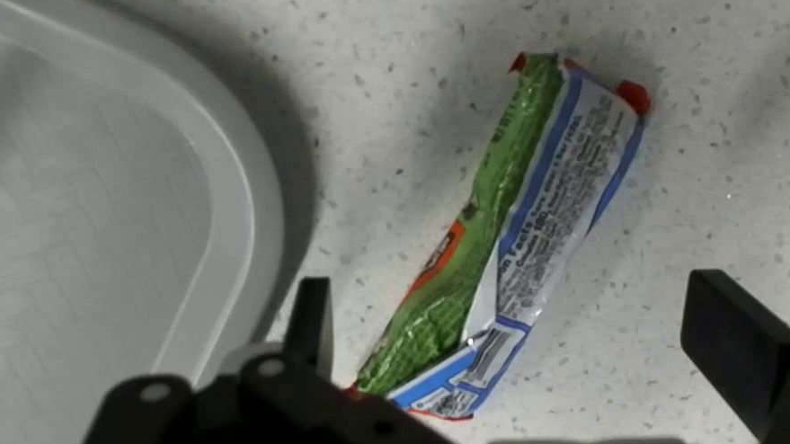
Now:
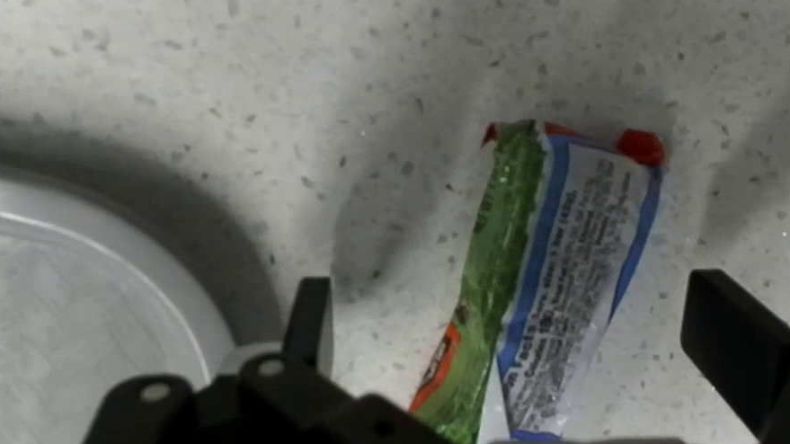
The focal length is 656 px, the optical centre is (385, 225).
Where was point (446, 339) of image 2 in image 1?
[450, 234]
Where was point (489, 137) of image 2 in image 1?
[515, 66]
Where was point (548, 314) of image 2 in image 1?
[543, 215]
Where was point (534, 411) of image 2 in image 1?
[516, 299]
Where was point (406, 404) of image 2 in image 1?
[405, 289]
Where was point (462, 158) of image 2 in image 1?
[487, 83]
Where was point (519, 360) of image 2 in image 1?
[515, 249]
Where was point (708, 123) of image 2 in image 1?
[686, 90]
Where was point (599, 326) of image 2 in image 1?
[578, 236]
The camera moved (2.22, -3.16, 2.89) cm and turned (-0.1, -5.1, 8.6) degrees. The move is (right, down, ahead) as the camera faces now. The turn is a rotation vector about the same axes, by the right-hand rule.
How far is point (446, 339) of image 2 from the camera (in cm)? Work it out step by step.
In image 1: (450, 234)
Lens distortion: small
Without the rotation = (450, 234) rotated by (0.1, 5.1, -8.6) degrees = (510, 219)
Parallax in y = 219 - 339 = -120 px
Pixels from centre = 219 - 225 = -6 px
Depth = (focal length * move down - pixels from centre * move ahead) / parallax = (656 * (-3.16) - (-6) * 2.89) / (-120) = (-2072.96 - (-17.34)) / (-120) = -2055.62 / (-120) = 17.1 cm
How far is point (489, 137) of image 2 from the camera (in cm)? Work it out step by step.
In image 1: (515, 66)
Lens distortion: small
Without the rotation = (515, 66) rotated by (0.1, 5.1, -8.6) degrees = (551, 39)
Parallax in y = 39 - 137 = -98 px
Pixels from centre = 39 - 225 = -186 px
Depth = (focal length * move down - pixels from centre * move ahead) / parallax = (656 * (-3.16) - (-186) * 2.89) / (-98) = (-2072.96 - (-537.54)) / (-98) = -1535.42 / (-98) = 15.7 cm
